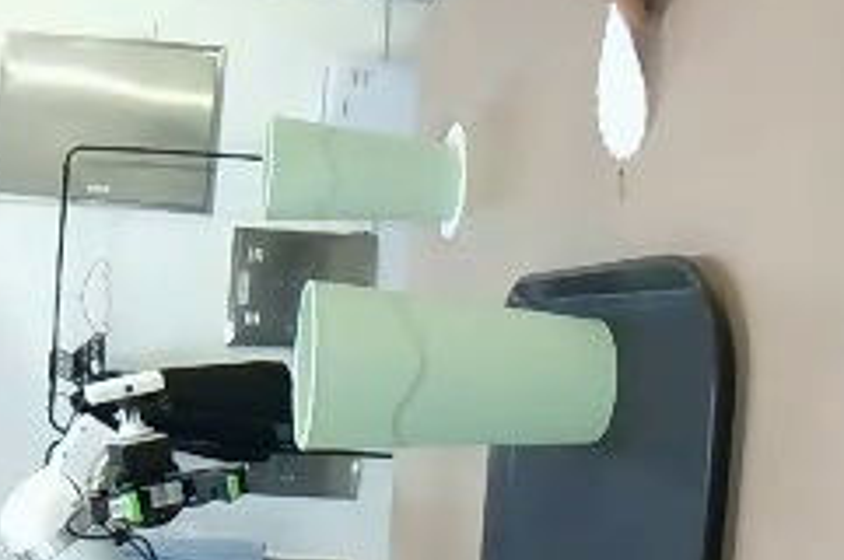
the cup at x=397, y=372 aperture needed (m): 0.068
